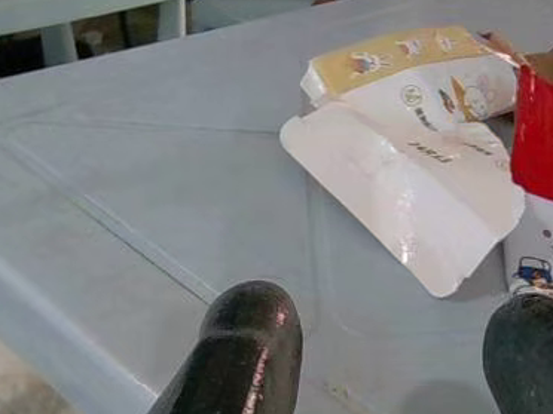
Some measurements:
How much distance lies between the surface at column 422, row 218 and the surface at column 110, row 269, point to point? Reply in plain English.
=> Taking depth into account, the surface at column 422, row 218 and the surface at column 110, row 269 are 9.8 centimetres apart.
is the surface at column 140, row 229 more distant from the lens than the surface at column 165, row 11
=> no
how far away is the surface at column 51, row 174 from the camera in this shot
Reply in plain English.
=> The distance between the lens and the surface at column 51, row 174 is 21.2 centimetres.
Which of the two, the surface at column 110, row 269 or the surface at column 159, row 97, is further from the camera? Reply in plain English.
=> Checking the surface at column 110, row 269 against the surface at column 159, row 97, the farther from the camera turns out to be the surface at column 159, row 97.
Tell me the distance from the viewpoint to the surface at column 422, row 218. Reply in plain English.
=> From the look of it, the surface at column 422, row 218 is 19.4 centimetres from the camera.
What's the depth to the surface at column 329, row 235? Reply in plain English.
=> From where the picture was taken, the surface at column 329, row 235 is about 20.7 centimetres away.
